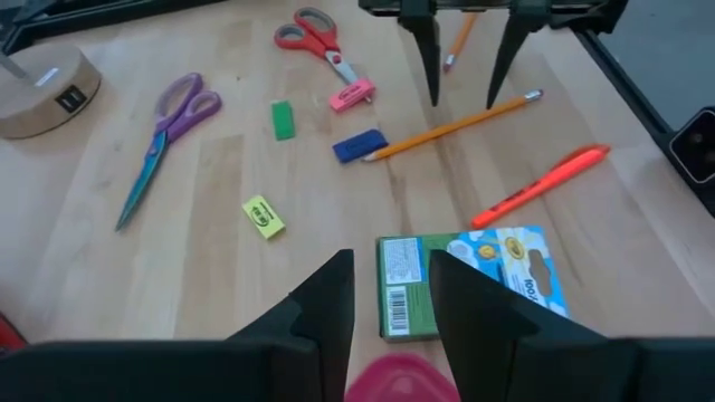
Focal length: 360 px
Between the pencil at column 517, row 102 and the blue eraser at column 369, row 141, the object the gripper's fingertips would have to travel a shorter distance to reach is the blue eraser.
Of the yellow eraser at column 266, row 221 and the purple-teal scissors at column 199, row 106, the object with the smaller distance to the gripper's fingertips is the yellow eraser.
